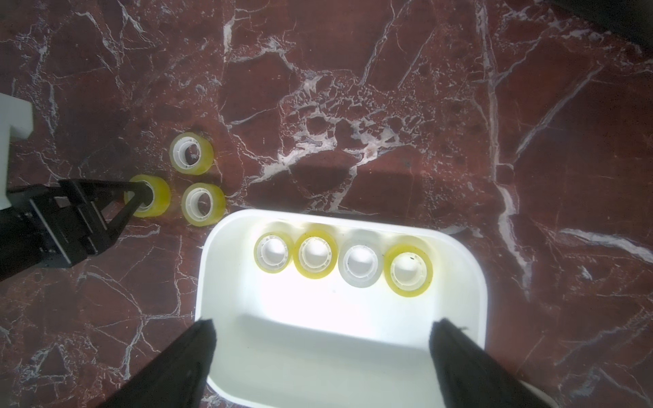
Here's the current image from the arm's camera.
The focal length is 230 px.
Q1. Tell which is farther away: the spot at pixel (52, 383) or the storage box near (318, 299).
A1. spot at pixel (52, 383)

Q2. depth from camera for the spot at pixel (238, 106)
Give it in inches. Roughly is fine. Leave out the unit.
A2. 11

Q3. From the camera's point of view, which is nearer: the spot at pixel (85, 87) or the spot at pixel (514, 177)?
A3. spot at pixel (514, 177)

Q4. Distance, the spot at pixel (428, 111) to the spot at pixel (52, 383)? Give it in inches. Roughly is fine. Leave out the unit.
A4. 23

